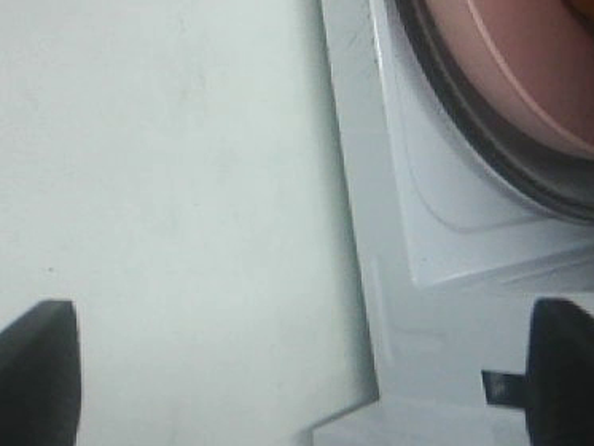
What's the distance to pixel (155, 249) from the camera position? About 0.283 metres from the camera.
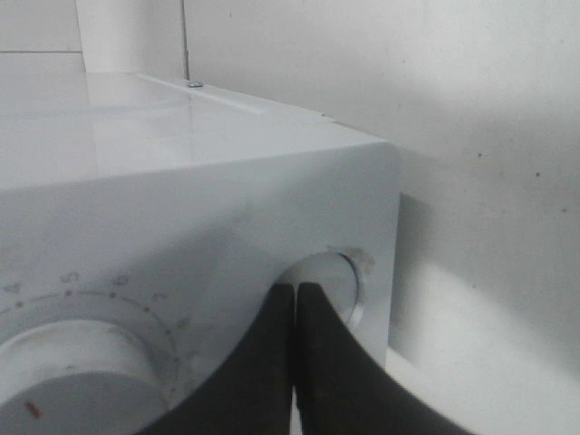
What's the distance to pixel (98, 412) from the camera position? About 0.082 metres from the camera.
